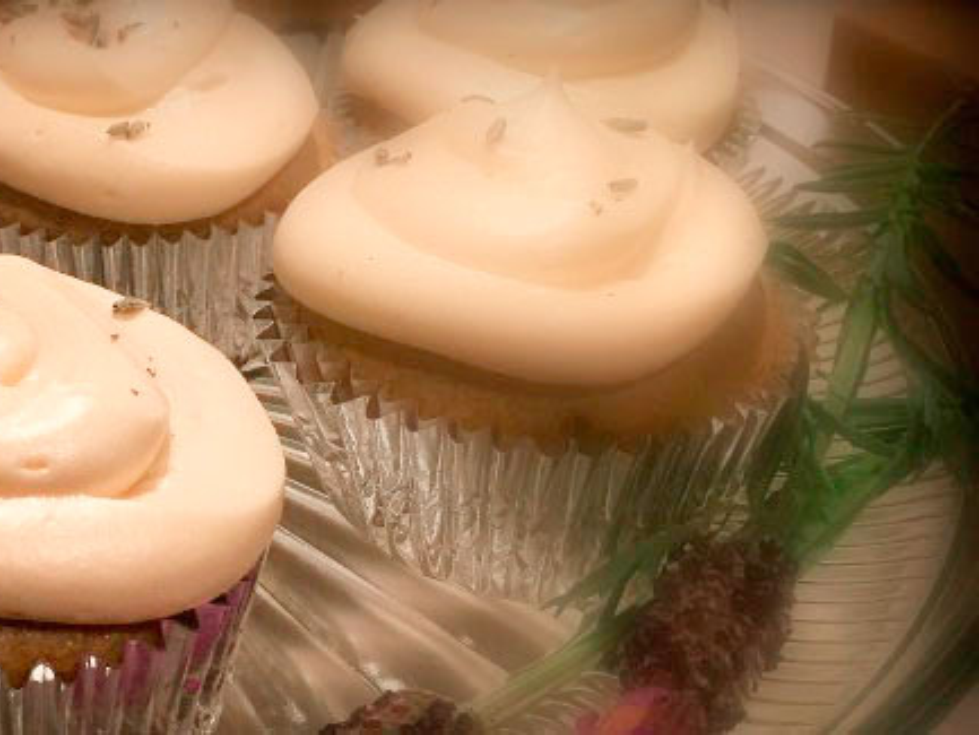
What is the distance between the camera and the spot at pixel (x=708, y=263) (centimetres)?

26.3 centimetres

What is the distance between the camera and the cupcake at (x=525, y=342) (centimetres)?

26.2 centimetres

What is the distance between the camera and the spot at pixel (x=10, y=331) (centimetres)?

24.7 centimetres

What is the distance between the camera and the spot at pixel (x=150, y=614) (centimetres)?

24.4 centimetres

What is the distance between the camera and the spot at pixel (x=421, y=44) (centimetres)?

30.1 centimetres

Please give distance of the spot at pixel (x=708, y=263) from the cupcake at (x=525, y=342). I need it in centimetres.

2.5 centimetres

